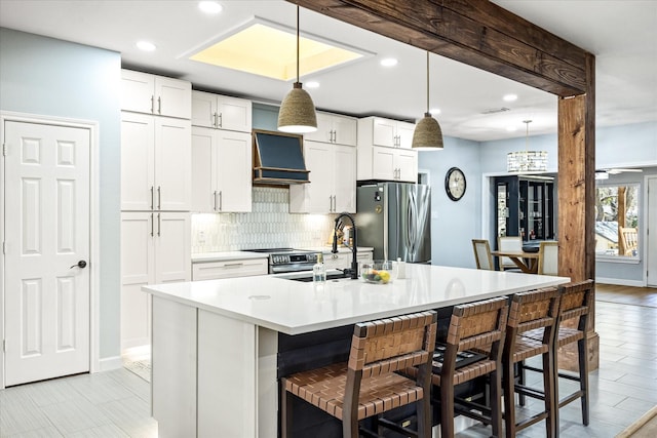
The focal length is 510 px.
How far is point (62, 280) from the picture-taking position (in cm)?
401

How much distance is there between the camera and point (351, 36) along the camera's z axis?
388 cm

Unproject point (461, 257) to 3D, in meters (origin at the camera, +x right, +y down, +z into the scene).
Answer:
(2.34, 0.69, 9.05)

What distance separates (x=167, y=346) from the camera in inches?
107

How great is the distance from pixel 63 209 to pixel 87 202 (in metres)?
0.19

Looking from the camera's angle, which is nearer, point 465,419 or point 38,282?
point 465,419

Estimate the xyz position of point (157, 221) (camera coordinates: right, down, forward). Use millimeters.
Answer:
(-1568, 19, 4711)

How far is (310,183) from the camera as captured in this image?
6.19m

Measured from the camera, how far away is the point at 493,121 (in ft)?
24.4

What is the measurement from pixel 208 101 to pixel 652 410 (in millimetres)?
4577

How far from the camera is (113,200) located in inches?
168

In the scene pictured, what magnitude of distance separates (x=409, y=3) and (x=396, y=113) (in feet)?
13.1

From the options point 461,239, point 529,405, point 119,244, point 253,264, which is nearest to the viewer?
point 529,405

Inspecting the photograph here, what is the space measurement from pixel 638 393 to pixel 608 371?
53 cm

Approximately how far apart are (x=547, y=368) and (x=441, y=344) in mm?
663

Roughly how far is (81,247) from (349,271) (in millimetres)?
2226

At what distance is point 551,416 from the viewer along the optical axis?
2.83m

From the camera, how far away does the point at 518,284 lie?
124 inches

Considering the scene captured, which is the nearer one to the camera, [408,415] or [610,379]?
[408,415]

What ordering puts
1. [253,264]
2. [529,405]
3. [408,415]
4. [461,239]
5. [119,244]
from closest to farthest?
1. [408,415]
2. [529,405]
3. [119,244]
4. [253,264]
5. [461,239]

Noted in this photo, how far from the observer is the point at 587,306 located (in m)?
3.22

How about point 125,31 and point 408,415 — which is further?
point 125,31

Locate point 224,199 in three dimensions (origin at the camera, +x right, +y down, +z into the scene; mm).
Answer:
(-1103, -207, 5438)
